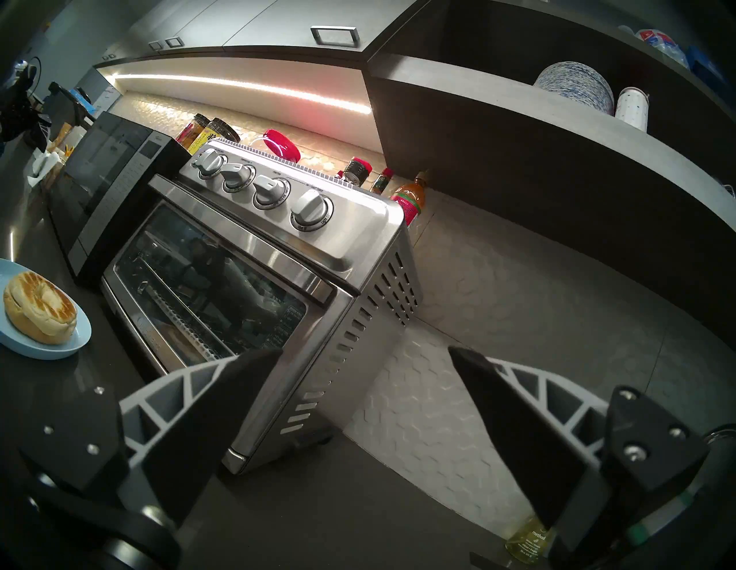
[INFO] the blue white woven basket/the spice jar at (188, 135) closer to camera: The blue white woven basket.
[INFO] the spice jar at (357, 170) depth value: 51 cm.
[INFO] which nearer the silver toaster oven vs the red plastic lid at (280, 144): The silver toaster oven.
